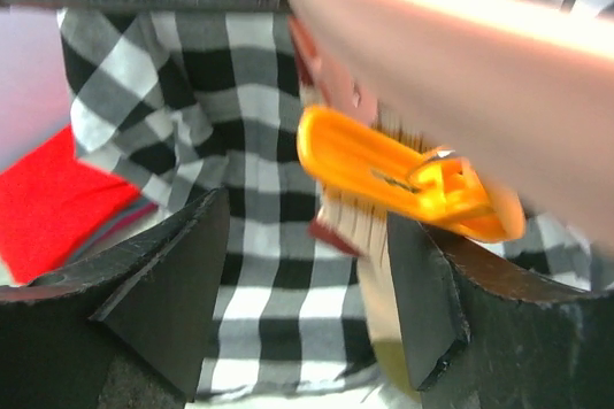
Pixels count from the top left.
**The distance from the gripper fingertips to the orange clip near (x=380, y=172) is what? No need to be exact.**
Approximately 5 centimetres.

